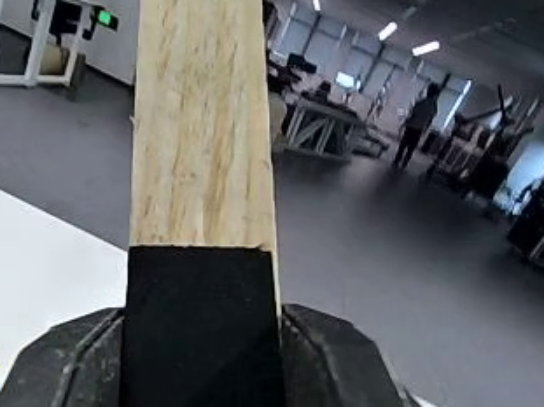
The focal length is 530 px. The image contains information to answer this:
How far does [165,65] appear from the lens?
0.12m

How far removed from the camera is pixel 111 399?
3.12 inches

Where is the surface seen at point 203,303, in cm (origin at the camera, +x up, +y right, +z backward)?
(-1.8, -1.2, -9.3)

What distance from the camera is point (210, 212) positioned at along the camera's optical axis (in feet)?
0.34

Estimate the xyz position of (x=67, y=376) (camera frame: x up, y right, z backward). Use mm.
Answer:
(-23, -27, -65)

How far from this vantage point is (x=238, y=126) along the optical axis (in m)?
0.12

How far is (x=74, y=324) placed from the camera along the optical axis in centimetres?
8.2

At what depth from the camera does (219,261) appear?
98 mm

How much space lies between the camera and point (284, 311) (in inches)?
3.66

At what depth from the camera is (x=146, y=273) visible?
0.310 ft

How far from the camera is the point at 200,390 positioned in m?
0.09

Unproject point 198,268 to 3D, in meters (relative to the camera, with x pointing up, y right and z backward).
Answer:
(-0.012, -0.014, -0.097)
